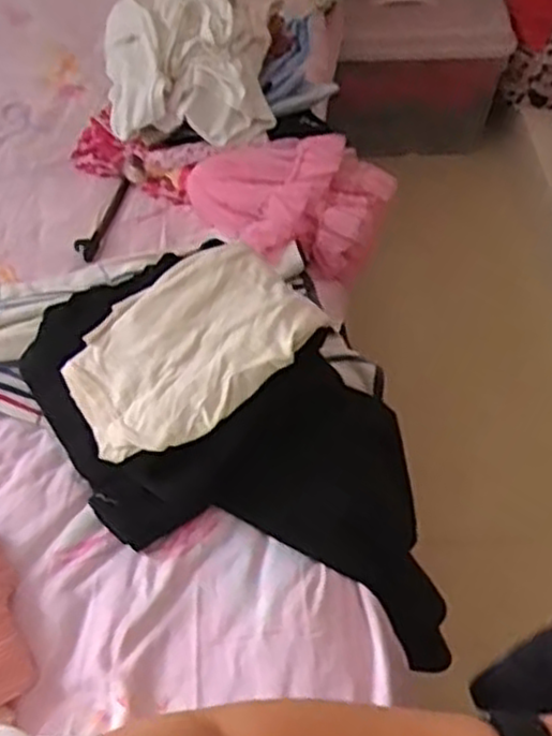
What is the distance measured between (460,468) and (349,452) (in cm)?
64.0

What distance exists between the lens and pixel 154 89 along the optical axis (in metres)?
1.255

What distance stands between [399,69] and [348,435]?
3.859 feet

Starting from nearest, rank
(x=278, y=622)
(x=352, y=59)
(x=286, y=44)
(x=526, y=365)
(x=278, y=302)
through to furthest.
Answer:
(x=278, y=622) → (x=278, y=302) → (x=286, y=44) → (x=526, y=365) → (x=352, y=59)

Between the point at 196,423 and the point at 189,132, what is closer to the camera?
the point at 196,423

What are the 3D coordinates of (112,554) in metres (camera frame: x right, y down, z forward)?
(-0.195, 0.221, 0.931)

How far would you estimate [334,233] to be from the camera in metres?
1.184

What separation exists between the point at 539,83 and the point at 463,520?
1.159m

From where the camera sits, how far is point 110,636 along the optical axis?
845mm

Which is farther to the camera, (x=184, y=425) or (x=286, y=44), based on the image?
(x=286, y=44)

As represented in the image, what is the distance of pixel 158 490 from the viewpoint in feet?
3.051

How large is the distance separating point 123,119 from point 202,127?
4.99 inches

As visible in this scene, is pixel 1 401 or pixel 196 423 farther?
pixel 1 401

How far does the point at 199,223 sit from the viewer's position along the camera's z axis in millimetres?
1293

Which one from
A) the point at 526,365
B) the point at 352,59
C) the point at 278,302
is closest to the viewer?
the point at 278,302

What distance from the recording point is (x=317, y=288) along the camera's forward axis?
120.5 cm

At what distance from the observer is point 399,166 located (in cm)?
187.7

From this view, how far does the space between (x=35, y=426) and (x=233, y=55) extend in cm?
64.1

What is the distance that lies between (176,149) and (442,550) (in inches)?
36.43

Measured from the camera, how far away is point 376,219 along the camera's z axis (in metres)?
1.219

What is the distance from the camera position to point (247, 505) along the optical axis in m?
0.976

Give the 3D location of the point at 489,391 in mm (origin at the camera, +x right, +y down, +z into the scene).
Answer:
(437, 49, 1659)

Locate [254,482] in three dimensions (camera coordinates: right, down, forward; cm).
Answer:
(-2.7, 14.4, 99.5)
